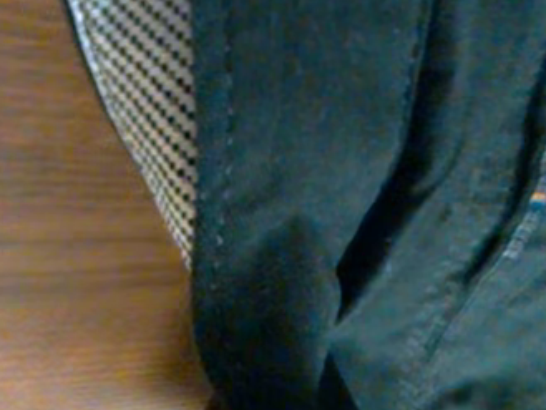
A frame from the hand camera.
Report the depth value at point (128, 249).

The z-distance from the camera to point (128, 249) is 11.8 centimeters.

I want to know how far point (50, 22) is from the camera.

Looking through the camera, point (50, 22) is about 9.3 centimeters away.

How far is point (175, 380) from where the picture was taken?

Point (175, 380) has a depth from the camera of 13.8 centimeters.

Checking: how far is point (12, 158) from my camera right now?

In camera coordinates, point (12, 158) has a depth of 10.0 centimeters.

